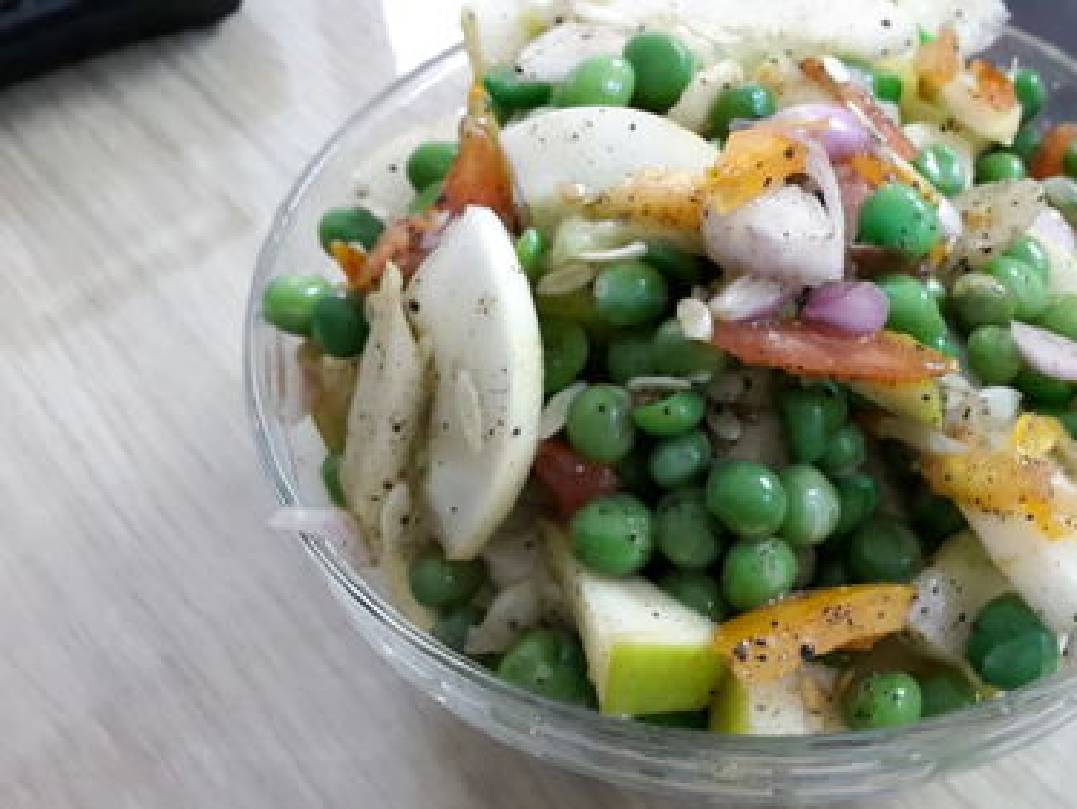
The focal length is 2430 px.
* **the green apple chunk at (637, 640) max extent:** 1.1 in
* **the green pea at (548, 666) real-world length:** 0.4 in
